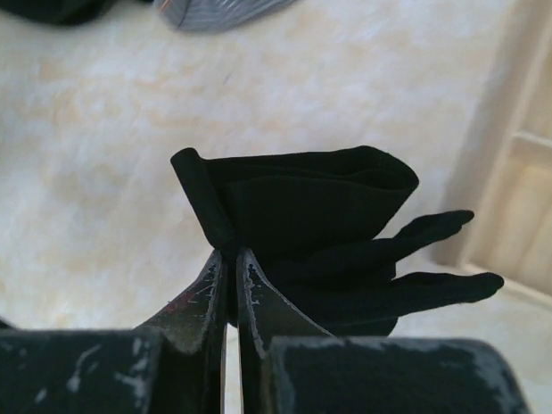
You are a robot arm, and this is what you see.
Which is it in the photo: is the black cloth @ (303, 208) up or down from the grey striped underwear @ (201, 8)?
down
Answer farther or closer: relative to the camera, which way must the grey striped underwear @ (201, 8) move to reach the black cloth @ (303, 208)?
closer
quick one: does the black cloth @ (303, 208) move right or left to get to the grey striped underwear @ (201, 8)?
left
